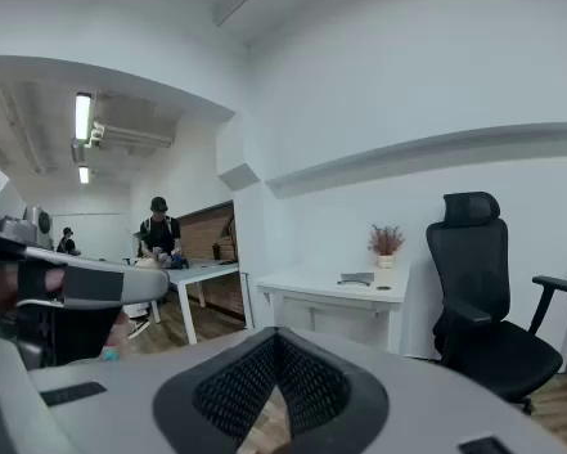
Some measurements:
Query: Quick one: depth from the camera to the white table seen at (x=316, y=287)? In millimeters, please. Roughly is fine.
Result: ~886 millimetres.
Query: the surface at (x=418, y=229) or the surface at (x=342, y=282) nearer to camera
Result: The surface at (x=342, y=282).
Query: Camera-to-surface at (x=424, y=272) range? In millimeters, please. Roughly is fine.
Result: ~1044 millimetres.
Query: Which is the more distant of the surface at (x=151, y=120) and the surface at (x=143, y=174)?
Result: The surface at (x=143, y=174).
